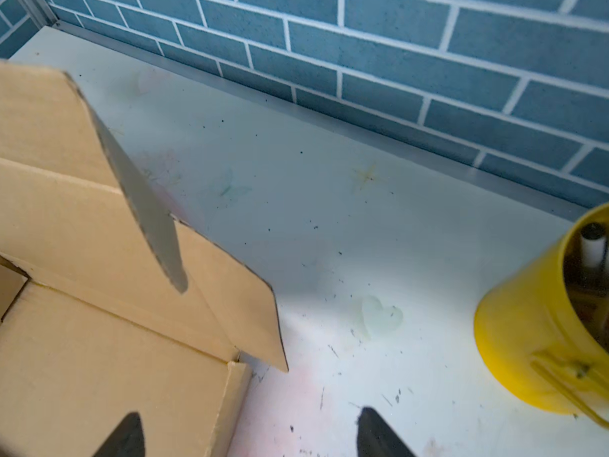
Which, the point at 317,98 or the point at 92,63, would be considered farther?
the point at 92,63

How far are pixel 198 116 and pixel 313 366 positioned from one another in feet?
1.034

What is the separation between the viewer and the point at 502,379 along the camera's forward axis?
274 millimetres

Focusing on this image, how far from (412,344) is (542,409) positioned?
0.292ft

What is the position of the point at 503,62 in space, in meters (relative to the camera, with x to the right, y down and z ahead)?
(0.148, -0.119, 0.294)

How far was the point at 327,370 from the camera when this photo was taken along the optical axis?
0.938 ft

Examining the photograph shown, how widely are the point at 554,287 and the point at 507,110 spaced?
7.15 inches

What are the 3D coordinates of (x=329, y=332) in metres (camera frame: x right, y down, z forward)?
(0.019, 0.084, 0.300)

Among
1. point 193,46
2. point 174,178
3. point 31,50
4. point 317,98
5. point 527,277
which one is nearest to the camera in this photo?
point 527,277

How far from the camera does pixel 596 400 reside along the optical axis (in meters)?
0.204

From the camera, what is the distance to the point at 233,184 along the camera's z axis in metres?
0.375

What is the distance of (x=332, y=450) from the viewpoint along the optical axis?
26.1 centimetres

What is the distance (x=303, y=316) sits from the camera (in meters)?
0.306

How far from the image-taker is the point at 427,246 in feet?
1.088

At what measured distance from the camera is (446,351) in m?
0.292

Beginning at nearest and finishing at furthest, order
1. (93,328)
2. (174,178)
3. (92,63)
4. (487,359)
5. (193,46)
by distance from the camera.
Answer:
(487,359)
(93,328)
(174,178)
(193,46)
(92,63)

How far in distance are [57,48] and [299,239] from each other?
1.819 feet

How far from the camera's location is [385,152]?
38.1 cm

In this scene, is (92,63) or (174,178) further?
(92,63)

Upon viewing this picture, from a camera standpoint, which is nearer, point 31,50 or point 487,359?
point 487,359

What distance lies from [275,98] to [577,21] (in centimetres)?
29.3

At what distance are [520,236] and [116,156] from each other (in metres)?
0.344

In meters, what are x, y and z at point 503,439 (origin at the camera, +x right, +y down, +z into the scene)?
(0.137, 0.139, 0.264)
